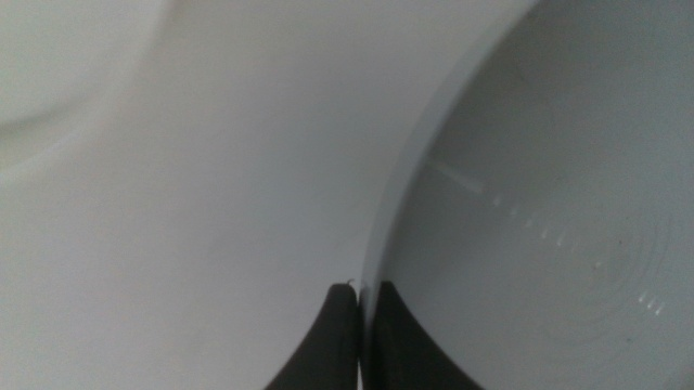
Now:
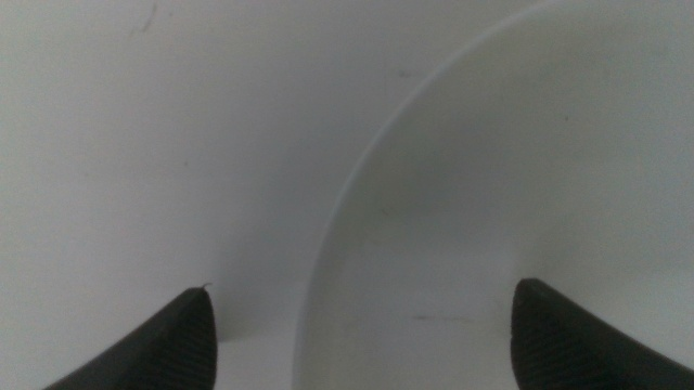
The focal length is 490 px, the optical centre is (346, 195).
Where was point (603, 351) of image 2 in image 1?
on the gripper
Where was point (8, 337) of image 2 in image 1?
out of view
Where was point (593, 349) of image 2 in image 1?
on the gripper
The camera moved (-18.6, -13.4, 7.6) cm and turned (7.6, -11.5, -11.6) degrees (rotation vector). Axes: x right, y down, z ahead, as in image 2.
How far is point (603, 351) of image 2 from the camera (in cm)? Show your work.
In image 1: it moves with the camera, so can't triangulate
Depth by eye ≈ 8.3 cm
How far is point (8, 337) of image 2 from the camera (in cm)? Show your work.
In image 1: out of view, so can't triangulate
Depth by eye ≈ 13.9 cm
